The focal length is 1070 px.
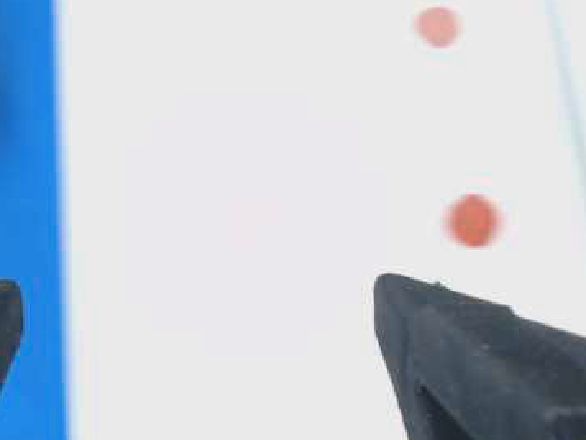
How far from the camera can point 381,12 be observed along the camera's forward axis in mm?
321

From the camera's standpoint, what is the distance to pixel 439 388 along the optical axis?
0.418 ft

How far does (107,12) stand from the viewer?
1.129ft

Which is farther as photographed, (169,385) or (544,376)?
(169,385)

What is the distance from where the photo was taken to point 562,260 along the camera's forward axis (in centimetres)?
28.9

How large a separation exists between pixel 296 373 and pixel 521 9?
0.412 ft

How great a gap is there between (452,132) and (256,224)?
0.202 ft

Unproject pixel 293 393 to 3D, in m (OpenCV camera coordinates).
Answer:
(0.000, 0.048, 0.295)

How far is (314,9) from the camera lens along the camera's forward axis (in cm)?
34.4

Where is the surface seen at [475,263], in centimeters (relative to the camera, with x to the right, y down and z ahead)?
(4.8, 1.2, 28.9)

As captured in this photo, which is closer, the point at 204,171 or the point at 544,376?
the point at 544,376

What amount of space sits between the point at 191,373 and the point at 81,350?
3.3 cm

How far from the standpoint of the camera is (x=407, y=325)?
0.460 ft

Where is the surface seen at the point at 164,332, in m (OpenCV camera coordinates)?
(-0.036, 0.032, 0.301)

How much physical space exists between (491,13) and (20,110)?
0.484 feet

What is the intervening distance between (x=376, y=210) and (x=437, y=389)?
0.19 metres

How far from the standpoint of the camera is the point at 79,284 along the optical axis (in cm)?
30.8

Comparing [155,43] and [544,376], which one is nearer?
[544,376]

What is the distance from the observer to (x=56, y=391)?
0.30 metres

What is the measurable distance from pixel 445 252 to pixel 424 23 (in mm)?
72

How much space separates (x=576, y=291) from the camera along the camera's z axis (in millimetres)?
286
